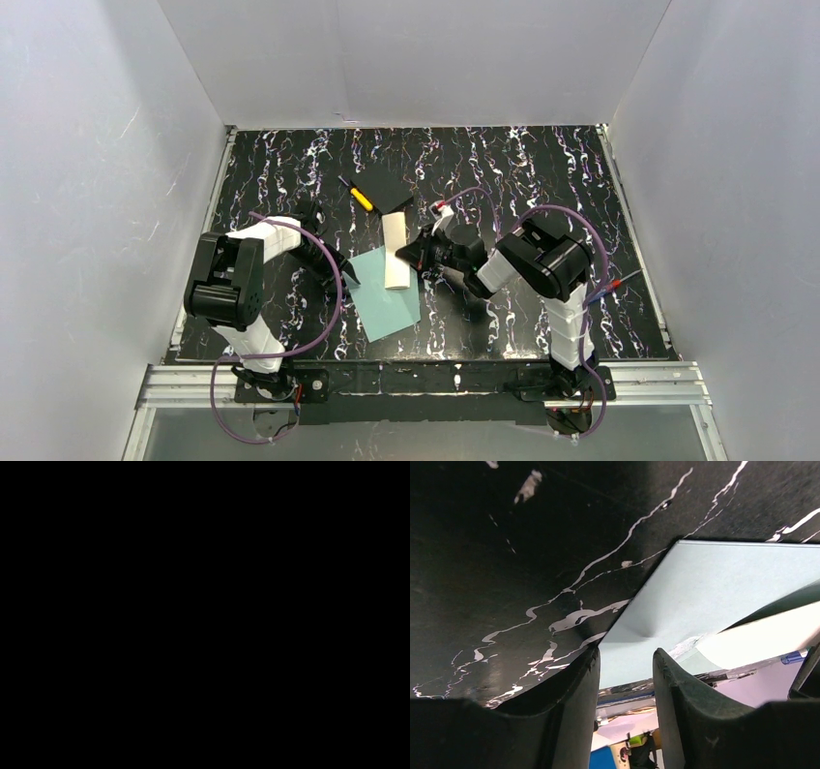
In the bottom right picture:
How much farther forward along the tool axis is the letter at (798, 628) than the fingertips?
Roughly 2.6 centimetres ahead of the tips.
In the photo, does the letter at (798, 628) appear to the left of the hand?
no
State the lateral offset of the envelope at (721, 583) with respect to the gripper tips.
About 4.0 centimetres to the right.
